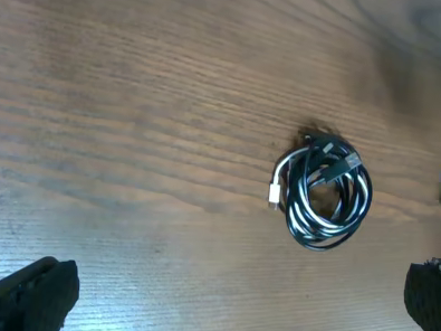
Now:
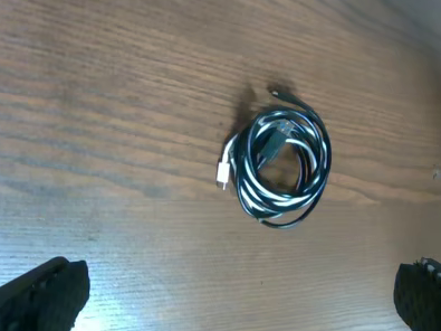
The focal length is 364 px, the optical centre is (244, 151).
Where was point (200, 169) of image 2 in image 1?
[254, 186]
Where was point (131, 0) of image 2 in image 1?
[197, 32]
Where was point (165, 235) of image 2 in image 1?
[222, 248]
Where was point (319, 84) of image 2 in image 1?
[361, 106]
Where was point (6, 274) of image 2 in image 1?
[84, 282]
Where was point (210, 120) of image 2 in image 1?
[263, 140]
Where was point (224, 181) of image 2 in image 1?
[276, 202]
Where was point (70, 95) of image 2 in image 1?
[143, 118]
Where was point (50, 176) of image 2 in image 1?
[124, 192]
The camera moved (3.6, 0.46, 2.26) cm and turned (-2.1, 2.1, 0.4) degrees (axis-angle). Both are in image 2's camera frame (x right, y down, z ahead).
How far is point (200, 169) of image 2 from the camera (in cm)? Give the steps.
Match in image 1: (254, 186)
Lens distortion: small
With the camera's turn undone = (254, 186) rotated by (2.1, -2.1, -0.4) degrees = (241, 173)
Parallax in x = 241 - 200 = 41 px
Pixels from centre = 241 - 244 = -3 px
Depth = (focal length × move right - pixels from centre × move ahead) / parallax = (364 × 3.6 - (-3) × 2.26) / 41 = (1310.4 - (-6.78)) / 41 = 1317.18 / 41 = 32.1 cm
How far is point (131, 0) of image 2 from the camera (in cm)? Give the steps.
Match in image 1: (197, 32)
Lens distortion: small
With the camera's turn undone = (197, 32) rotated by (2.1, -2.1, -0.4) degrees = (182, 17)
Parallax in x = 182 - 131 = 51 px
Pixels from centre = 182 - 244 = -62 px
Depth = (focal length × move right - pixels from centre × move ahead) / parallax = (364 × 3.6 - (-62) × 2.26) / 51 = (1310.4 - (-140.12)) / 51 = 1450.52 / 51 = 28.4 cm
